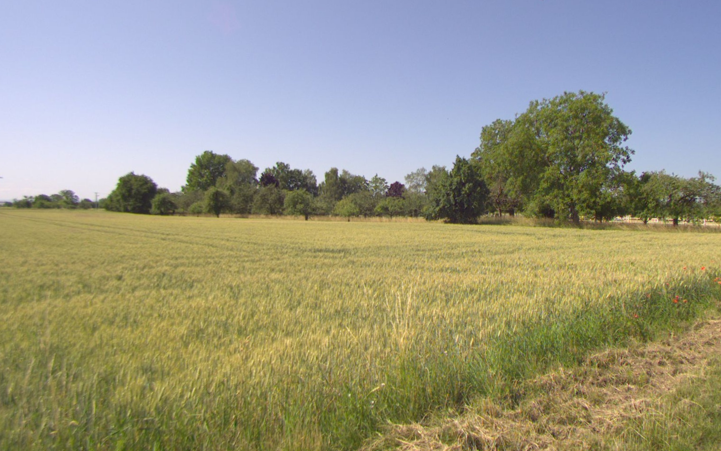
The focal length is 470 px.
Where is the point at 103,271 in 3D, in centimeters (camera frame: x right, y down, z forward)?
(-539, 93, 1034)

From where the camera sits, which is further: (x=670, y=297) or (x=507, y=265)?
(x=507, y=265)

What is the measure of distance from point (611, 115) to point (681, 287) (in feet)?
149

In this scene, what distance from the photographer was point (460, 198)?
51537 mm

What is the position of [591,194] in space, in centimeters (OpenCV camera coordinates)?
(2313, -295, 4540)

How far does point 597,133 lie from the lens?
47.0 metres

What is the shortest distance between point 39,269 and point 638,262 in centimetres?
1421

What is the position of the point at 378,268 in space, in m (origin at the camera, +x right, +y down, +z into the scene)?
(0.43, 0.96, 10.87)

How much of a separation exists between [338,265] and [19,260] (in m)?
8.36

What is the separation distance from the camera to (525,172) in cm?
5461

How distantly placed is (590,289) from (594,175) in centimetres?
4482

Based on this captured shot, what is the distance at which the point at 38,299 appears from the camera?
745 centimetres

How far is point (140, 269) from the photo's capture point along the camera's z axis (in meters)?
11.9

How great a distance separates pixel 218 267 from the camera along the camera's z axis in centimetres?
1171

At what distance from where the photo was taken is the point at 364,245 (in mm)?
19704

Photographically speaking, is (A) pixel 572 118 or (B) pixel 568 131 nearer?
(A) pixel 572 118

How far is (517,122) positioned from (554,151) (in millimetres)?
6467

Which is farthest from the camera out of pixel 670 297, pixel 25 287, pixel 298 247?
pixel 298 247

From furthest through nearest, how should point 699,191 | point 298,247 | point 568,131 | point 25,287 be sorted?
point 568,131
point 699,191
point 298,247
point 25,287

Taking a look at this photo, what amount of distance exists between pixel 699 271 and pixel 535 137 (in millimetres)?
45574

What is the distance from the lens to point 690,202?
134 feet

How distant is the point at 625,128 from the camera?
154 ft

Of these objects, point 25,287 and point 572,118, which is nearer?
point 25,287
